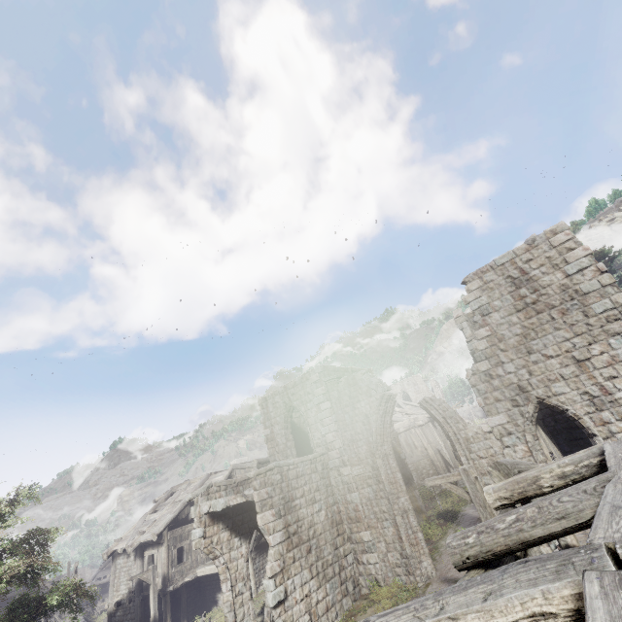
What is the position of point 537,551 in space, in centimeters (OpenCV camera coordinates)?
(419, 444, 574)

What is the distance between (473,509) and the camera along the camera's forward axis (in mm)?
18094

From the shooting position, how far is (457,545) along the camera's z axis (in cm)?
452

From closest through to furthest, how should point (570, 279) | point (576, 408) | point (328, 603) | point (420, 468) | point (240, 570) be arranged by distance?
point (576, 408) < point (570, 279) < point (328, 603) < point (240, 570) < point (420, 468)

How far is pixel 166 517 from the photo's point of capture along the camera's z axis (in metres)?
21.3

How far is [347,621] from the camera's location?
12.7m

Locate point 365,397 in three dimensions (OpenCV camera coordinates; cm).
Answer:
(290, 460, 1644)

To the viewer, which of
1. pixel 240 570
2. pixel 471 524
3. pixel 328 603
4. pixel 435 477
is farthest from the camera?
pixel 471 524

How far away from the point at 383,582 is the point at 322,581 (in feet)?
9.45

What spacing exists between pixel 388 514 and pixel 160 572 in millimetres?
15916

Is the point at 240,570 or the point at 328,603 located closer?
the point at 328,603

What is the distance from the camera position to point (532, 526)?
13.0 ft

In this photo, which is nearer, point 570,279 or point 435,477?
point 435,477

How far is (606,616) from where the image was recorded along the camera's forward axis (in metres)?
1.54

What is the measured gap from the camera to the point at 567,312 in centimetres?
1160

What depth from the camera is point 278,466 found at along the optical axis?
569 inches

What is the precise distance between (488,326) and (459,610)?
12641 mm

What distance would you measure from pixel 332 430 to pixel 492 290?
10.5 metres

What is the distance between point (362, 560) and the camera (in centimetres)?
1457

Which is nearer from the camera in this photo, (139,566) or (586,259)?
(586,259)

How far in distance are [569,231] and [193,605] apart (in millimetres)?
32070

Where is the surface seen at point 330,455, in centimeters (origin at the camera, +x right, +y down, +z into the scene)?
(107, 773, 1666)

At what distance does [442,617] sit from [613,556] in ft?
4.45
